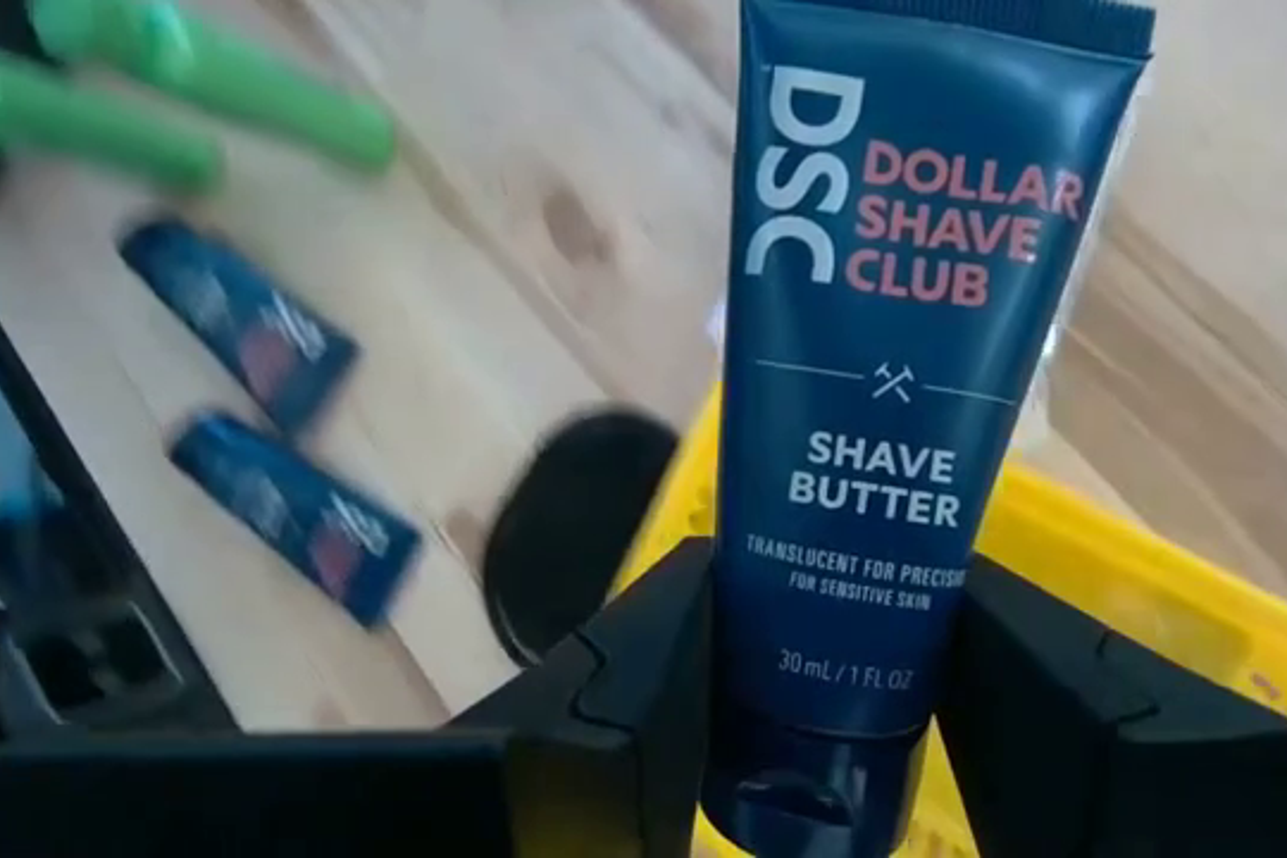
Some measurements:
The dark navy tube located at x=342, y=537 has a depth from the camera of 28 cm.
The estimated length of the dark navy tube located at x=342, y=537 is 10 cm.
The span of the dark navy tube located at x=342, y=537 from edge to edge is 3 cm.
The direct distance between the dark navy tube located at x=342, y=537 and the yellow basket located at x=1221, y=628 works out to 28 cm.
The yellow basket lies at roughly 19 cm from the camera.
